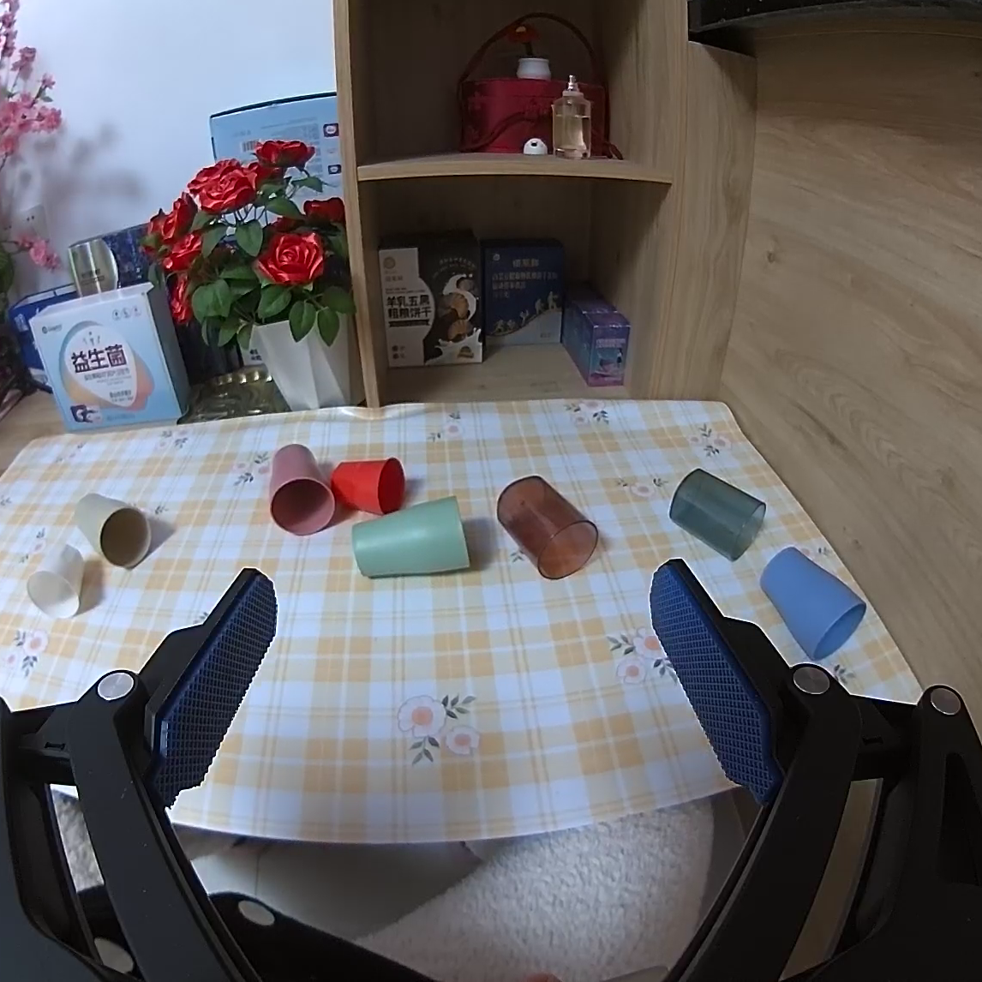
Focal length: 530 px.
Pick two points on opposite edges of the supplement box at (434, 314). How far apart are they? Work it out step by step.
Physical size ≈ 23.4 cm
Edge pixels: (428, 235), (438, 365)
Size in the image = √((438 - 428)² + (365 - 235)²) = 130 px
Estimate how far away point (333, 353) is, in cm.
72.8
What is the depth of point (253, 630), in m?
0.10
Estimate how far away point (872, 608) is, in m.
0.42
